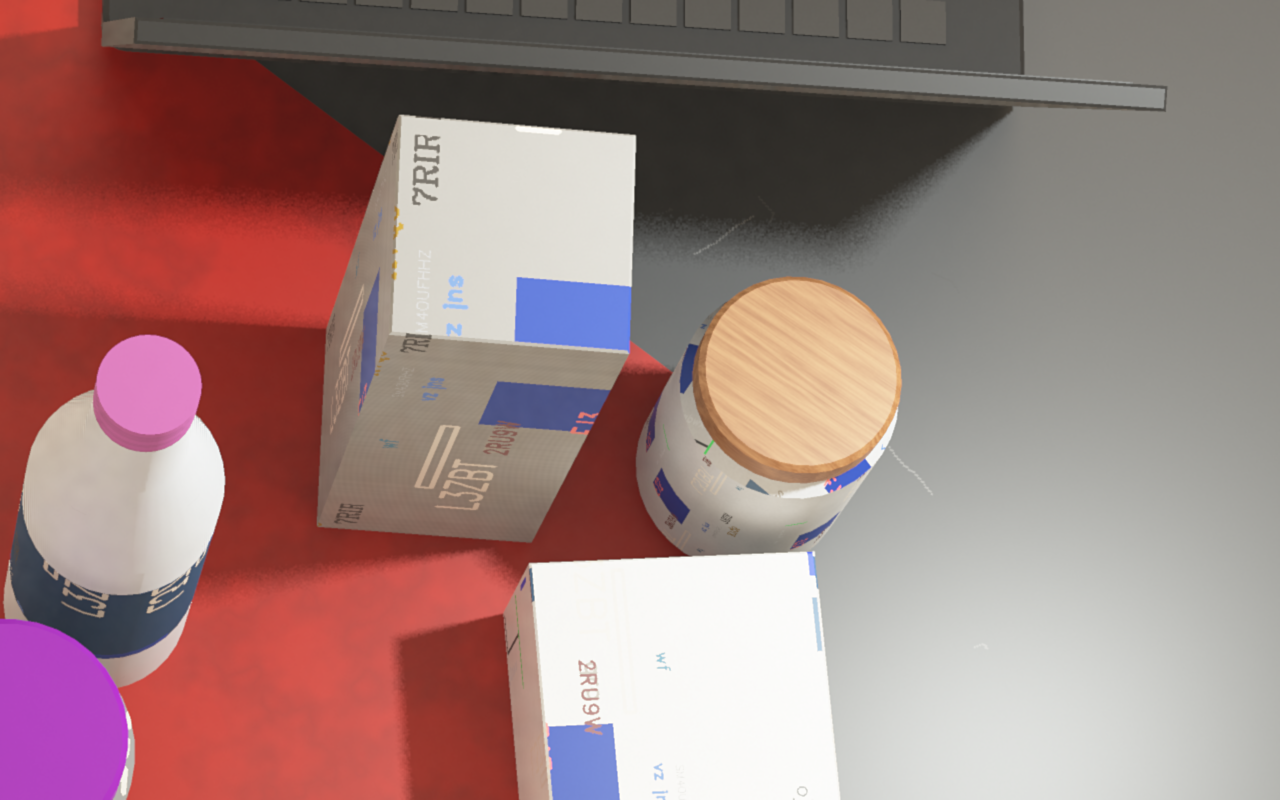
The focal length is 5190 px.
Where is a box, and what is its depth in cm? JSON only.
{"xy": [476, 327], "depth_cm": 153.8}
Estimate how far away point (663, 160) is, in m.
1.785
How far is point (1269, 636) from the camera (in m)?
1.768
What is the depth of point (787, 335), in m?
1.652
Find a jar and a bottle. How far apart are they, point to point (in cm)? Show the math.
Jar: at (769, 420), depth ≈ 164.2 cm
Bottle: at (119, 510), depth ≈ 153.9 cm
Offset across the image ≈ 19.7 cm
Depth offset = 164.2 - 153.9 = 10.3 cm
Total distance = √(offset across the image² + depth offset²) = √(19.7² + 10.3²) = 22.2 cm
